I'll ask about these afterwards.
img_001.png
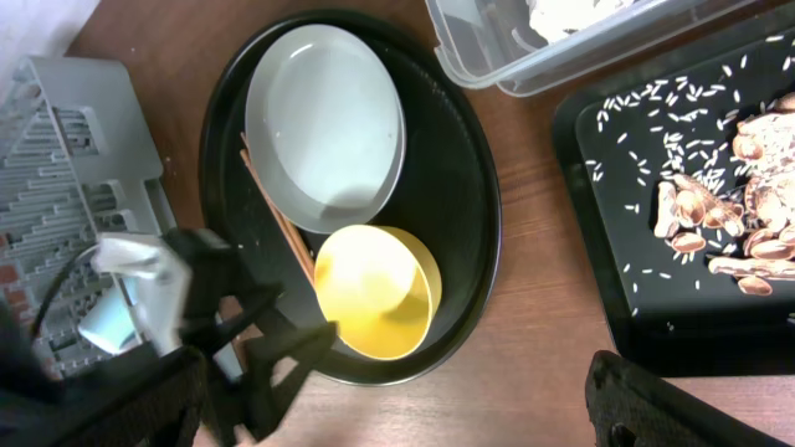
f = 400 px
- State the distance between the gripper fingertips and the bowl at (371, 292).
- 30.2 cm.
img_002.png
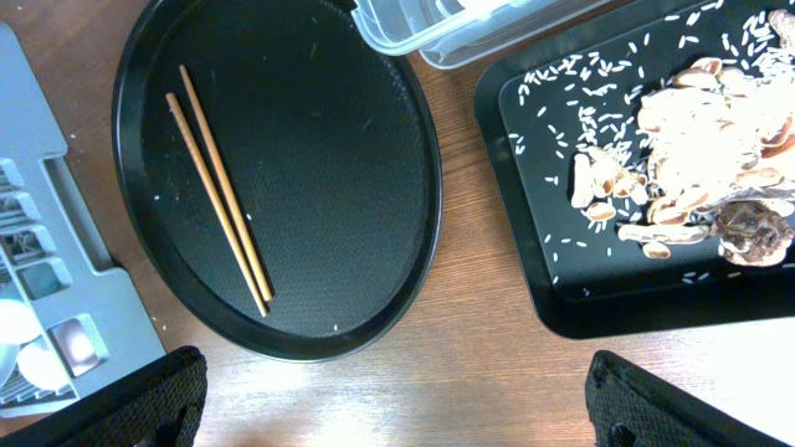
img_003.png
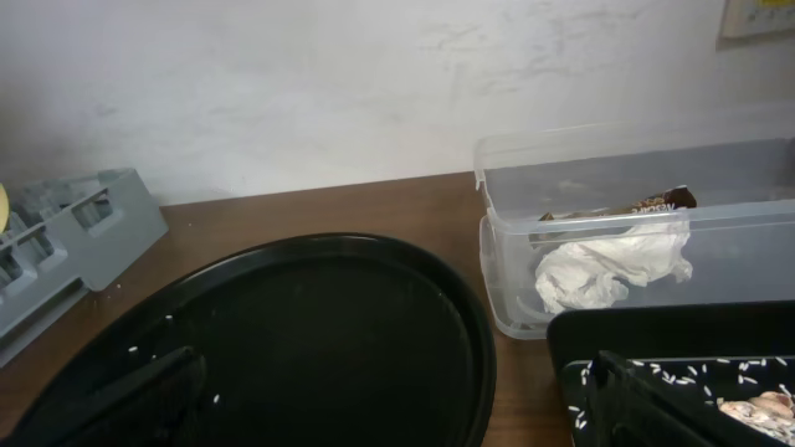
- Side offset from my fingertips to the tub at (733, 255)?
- Right by 21.9 cm.
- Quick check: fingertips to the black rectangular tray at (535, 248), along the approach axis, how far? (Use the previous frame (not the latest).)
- 18.7 cm.
